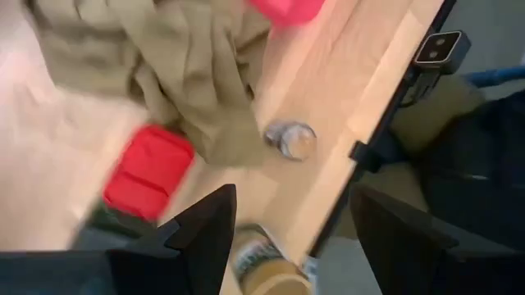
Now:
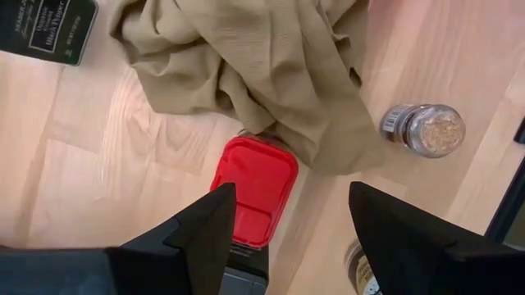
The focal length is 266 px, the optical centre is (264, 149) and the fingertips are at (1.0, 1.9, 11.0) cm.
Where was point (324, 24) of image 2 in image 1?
[231, 49]
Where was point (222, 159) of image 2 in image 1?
[131, 143]
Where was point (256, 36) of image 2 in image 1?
[175, 47]
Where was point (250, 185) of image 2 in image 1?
[154, 167]
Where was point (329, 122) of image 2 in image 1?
[225, 124]
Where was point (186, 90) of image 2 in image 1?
[98, 73]
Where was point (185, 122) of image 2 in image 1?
[89, 102]
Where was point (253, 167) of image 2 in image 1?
[157, 152]
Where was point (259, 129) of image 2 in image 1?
[165, 120]
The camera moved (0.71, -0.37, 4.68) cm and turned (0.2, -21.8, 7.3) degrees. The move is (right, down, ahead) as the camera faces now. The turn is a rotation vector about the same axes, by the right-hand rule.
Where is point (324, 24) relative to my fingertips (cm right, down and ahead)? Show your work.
Same point in image 1: (231, 49)
Lens distortion: small
With the camera's turn undone = (231, 49) rotated by (-0.2, 21.8, -7.3) degrees = (321, 47)
Parallax in y = 47 - 24 = 23 px
Pixels from centre = 47 - 149 = -102 px
Depth = (focal length × move down - pixels from centre × move ahead) / parallax = (266 × (-0.37) - (-102) × 4.68) / 23 = (-98.42 - (-477.36)) / 23 = 378.94 / 23 = 16.5 cm
Right of the camera = (x - centre x) × depth / focal length = (324 - 264) × 16.5 / 266 = 3.7 cm
Down from the camera = (y - centre y) × depth / focal length = (24 - 149) × 16.5 / 266 = -7.8 cm
From the fingertips = (right, down, depth) - fingertips = (3.7, -7.8, 16.5) - (1.0, 1.9, 11.0) = (2.7, -9.7, 5.5) cm
Between the fingers? no
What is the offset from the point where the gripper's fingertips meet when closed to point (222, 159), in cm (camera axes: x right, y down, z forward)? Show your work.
Same point in image 1: (131, 143)
Lens distortion: small, but the parallax is too slight for a reliable depth
Depth by eye ≈ 15.9 cm
Right of the camera = (x - centre x) × depth / focal length = (222 - 264) × 15.9 / 266 = -2.5 cm
Down from the camera = (y - centre y) × depth / focal length = (159 - 149) × 15.9 / 266 = 0.6 cm
From the fingertips = (right, down, depth) - fingertips = (-2.5, 0.6, 15.9) - (1.0, 1.9, 11.0) = (-3.5, -1.3, 4.9) cm
Between the fingers? no
